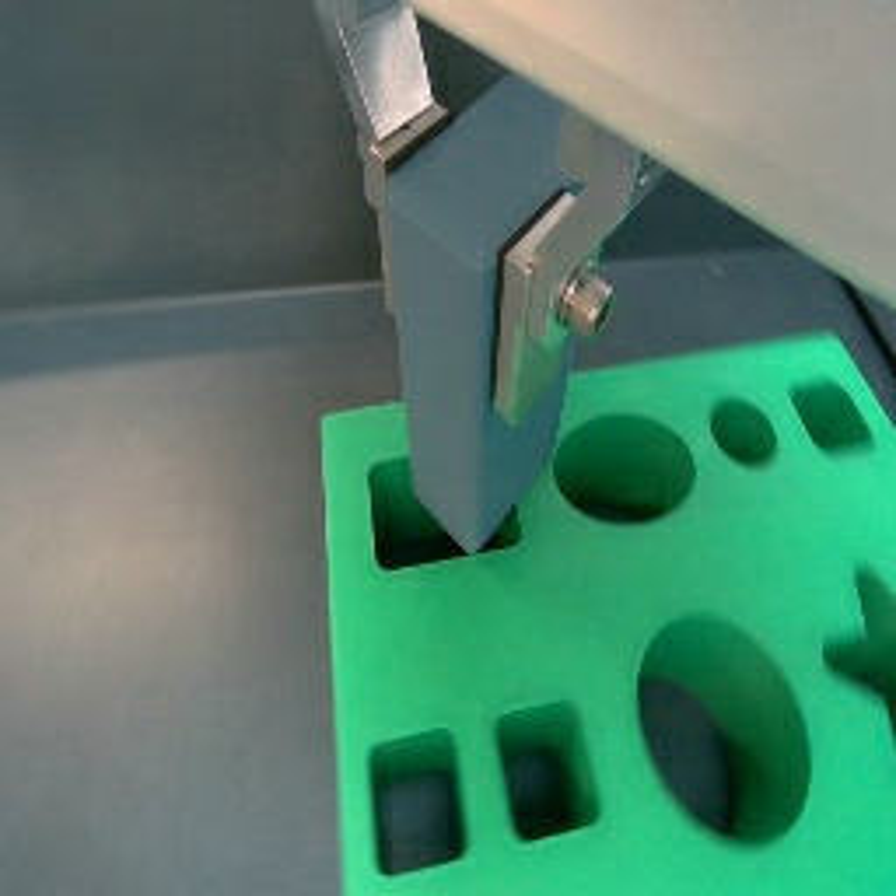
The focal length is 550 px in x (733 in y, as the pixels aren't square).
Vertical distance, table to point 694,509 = 5.0 cm
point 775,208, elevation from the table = 18.2 cm
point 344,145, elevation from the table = 6.1 cm
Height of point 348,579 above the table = 4.8 cm
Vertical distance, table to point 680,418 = 4.9 cm
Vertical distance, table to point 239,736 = 0.0 cm
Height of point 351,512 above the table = 4.8 cm
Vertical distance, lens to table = 22.3 cm
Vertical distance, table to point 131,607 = 0.0 cm
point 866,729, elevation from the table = 4.9 cm
